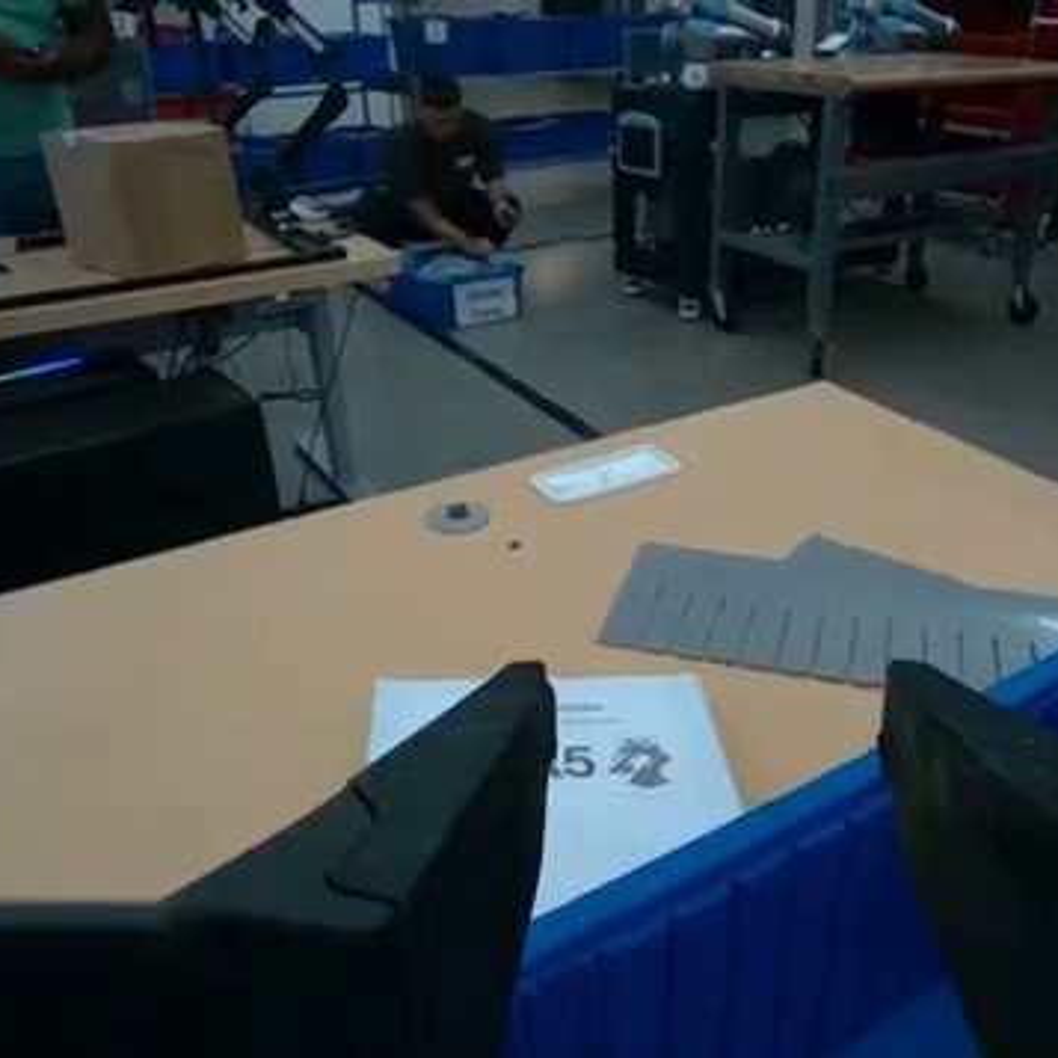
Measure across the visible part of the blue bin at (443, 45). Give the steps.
True size ≈ 56.1 cm
Edges: (395, 45), (496, 45)
Size in the image = 496 - 395 = 101 px
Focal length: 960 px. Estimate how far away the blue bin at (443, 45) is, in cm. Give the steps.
Distance from the camera = focal length · true size / size in the image = 960 · 56.1 / 101 = 533.2 cm
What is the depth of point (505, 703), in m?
0.093
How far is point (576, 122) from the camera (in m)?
5.840
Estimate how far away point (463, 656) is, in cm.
86.5
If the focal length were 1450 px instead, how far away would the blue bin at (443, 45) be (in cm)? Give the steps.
Distance from the camera = focal length · true size / size in the image = 1450 · 56.1 / 101 = 805.4 cm
